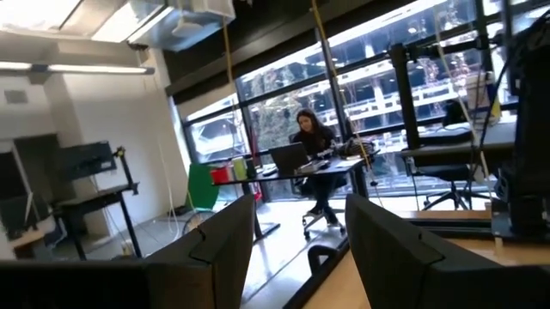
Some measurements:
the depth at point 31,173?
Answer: Measured from the camera, point 31,173 is 3503 mm away.
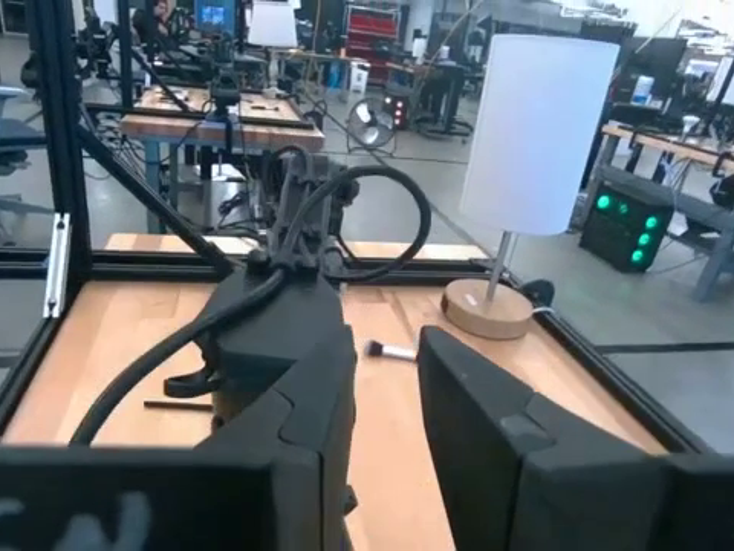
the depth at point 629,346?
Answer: Measured from the camera, point 629,346 is 2759 mm away.
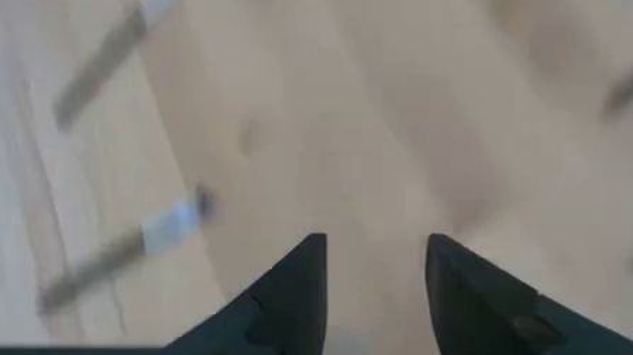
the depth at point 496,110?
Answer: Measured from the camera, point 496,110 is 287 mm away.
